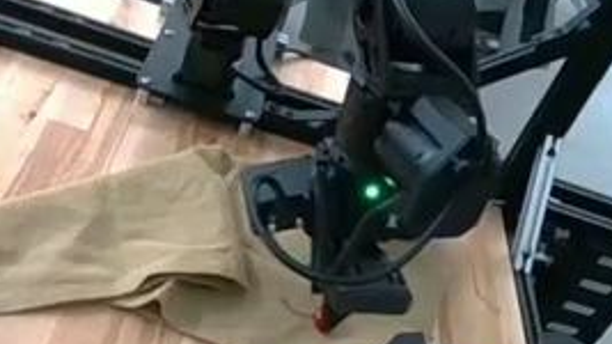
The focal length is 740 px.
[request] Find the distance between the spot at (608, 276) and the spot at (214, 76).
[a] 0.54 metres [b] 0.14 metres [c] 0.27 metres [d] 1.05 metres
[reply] [a]
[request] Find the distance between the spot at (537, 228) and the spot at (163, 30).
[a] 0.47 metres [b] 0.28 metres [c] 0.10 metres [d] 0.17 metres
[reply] [a]
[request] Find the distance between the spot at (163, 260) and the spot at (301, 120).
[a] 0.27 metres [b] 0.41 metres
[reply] [a]
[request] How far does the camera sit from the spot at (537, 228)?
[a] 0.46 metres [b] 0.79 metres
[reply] [b]
